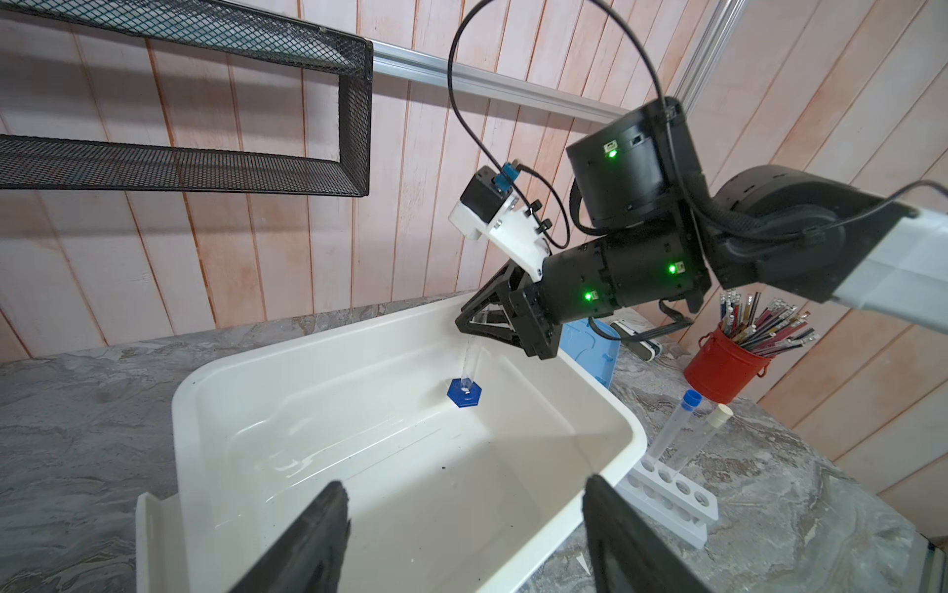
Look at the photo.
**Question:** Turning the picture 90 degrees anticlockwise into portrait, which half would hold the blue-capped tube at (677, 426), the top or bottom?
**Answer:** top

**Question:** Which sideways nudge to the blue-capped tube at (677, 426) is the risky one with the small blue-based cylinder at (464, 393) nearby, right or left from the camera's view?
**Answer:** left

